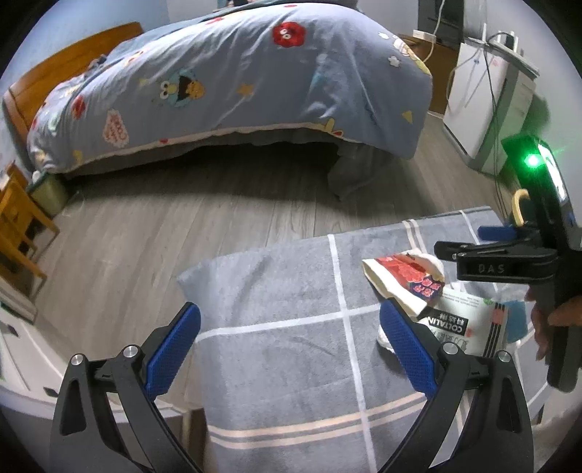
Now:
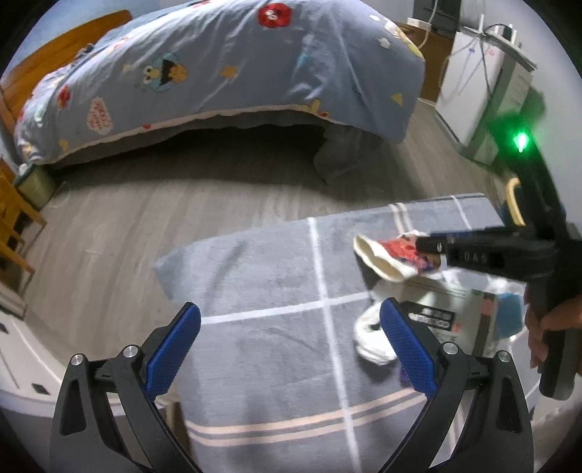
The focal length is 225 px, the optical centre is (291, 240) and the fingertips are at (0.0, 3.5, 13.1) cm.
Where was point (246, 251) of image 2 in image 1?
[271, 266]
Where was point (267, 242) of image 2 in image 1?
[289, 258]
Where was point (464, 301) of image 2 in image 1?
[477, 309]
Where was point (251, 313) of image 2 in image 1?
[276, 323]
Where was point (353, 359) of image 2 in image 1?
[370, 364]
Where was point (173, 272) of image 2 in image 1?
[198, 285]
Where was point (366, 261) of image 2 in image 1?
[382, 274]
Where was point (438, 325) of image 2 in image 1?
[452, 329]
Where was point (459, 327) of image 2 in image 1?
[471, 332]
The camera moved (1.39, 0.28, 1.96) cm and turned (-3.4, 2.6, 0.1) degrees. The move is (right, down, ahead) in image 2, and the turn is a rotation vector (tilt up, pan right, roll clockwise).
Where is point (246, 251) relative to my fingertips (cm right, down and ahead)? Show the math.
Same point in image 1: (271, 266)
Lens distortion: small
Corrected for the turn = (271, 266) rotated by (3.4, -2.6, -0.1) degrees = (261, 253)
Parallax in x = 261 - 246 = 15 px
Pixels from centre = 261 - 291 = -30 px
Depth = (focal length * move right - pixels from centre * move ahead) / parallax = (225 * 1.39 - (-30) * 1.96) / 15 = (312.75 - (-58.8)) / 15 = 371.55 / 15 = 24.8 cm
Right of the camera = (x - centre x) * depth / focal length = (246 - 291) * 24.8 / 225 = -5.0 cm
Down from the camera = (y - centre y) * depth / focal length = (251 - 240) * 24.8 / 225 = 1.2 cm
From the fingertips = (right, down, depth) - fingertips = (-5.0, 1.2, 24.8) - (0.0, 3.5, 13.1) = (-5.0, -2.3, 11.7) cm
Between the fingers? no
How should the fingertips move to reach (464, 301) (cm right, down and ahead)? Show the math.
Same point in image 1: (477, 309)
Lens distortion: too large to triangulate
Depth ~ 17.1 cm
Right of the camera ~ 17.6 cm
Down from the camera ~ 6.2 cm
From the fingertips = (right, down, depth) - fingertips = (17.6, 6.2, 17.1) - (0.0, 3.5, 13.1) = (17.6, 2.7, 4.0) cm
Between the fingers? no
